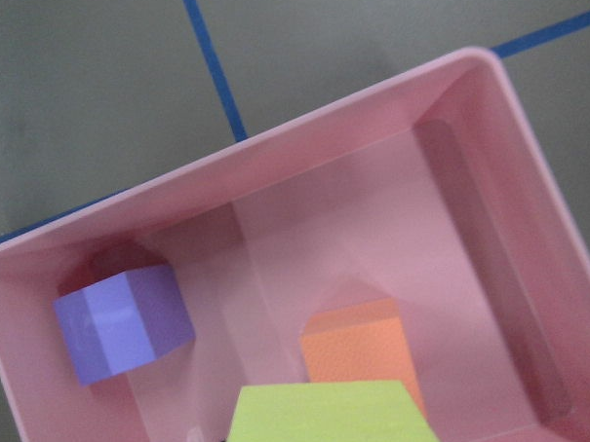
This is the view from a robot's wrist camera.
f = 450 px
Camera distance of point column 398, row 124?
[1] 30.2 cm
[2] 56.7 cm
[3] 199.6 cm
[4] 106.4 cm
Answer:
1
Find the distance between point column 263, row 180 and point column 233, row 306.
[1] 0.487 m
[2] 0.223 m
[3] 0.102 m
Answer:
3
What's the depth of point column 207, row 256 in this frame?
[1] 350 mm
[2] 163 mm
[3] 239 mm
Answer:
1
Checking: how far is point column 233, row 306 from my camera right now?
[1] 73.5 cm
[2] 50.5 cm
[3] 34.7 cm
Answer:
3
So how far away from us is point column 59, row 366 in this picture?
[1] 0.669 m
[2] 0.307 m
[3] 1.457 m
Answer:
2
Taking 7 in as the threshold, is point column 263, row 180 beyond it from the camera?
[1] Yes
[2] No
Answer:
1
